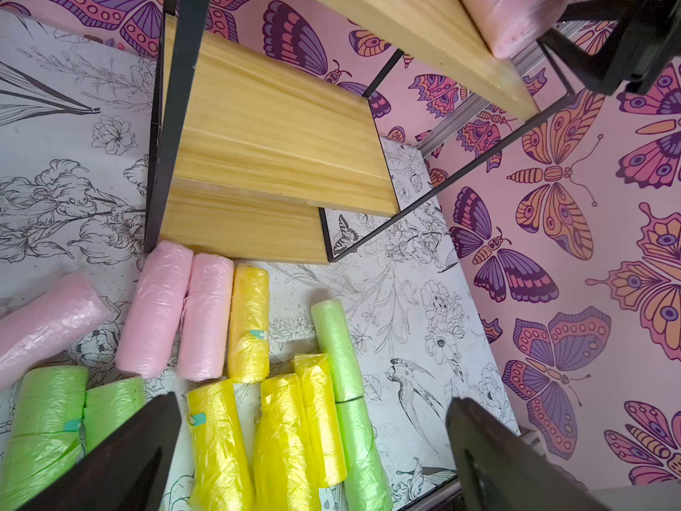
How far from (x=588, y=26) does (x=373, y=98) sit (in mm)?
434

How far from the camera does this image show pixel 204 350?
31.9cm

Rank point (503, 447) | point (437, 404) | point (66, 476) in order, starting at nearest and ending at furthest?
point (66, 476)
point (503, 447)
point (437, 404)

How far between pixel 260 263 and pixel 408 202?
449 mm

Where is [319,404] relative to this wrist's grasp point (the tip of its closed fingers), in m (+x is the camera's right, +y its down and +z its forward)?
(-0.020, 0.133, 0.282)

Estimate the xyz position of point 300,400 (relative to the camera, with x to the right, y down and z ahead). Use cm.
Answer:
(-5.3, 17.2, 36.6)

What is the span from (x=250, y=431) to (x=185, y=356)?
0.126 meters

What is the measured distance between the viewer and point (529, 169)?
2.294 feet

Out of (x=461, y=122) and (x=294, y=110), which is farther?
(x=461, y=122)

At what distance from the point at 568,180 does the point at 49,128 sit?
2.974 ft

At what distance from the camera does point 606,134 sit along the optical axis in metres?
0.598

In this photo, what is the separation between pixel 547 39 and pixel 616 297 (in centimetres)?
52.7

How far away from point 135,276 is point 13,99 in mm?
264

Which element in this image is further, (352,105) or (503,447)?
(352,105)

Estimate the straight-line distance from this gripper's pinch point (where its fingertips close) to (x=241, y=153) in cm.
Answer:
25.5

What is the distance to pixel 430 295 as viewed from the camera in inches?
25.94

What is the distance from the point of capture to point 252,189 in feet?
0.904

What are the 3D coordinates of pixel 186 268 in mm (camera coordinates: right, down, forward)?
(-192, 15, 339)

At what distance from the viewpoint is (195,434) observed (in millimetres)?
292

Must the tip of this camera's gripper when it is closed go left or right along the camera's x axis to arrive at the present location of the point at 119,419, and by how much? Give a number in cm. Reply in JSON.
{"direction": "left", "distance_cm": 19.7}

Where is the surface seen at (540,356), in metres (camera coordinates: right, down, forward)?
(0.436, 0.207, 0.678)

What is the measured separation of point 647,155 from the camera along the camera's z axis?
55.5cm

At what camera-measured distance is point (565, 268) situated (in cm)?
64.5

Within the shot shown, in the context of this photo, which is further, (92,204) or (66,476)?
(92,204)

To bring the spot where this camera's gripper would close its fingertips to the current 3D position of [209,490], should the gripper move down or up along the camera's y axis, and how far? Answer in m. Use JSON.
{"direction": "down", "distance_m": 0.170}

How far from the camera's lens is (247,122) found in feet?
0.989

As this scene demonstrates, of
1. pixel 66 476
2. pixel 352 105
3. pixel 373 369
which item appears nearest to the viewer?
pixel 66 476
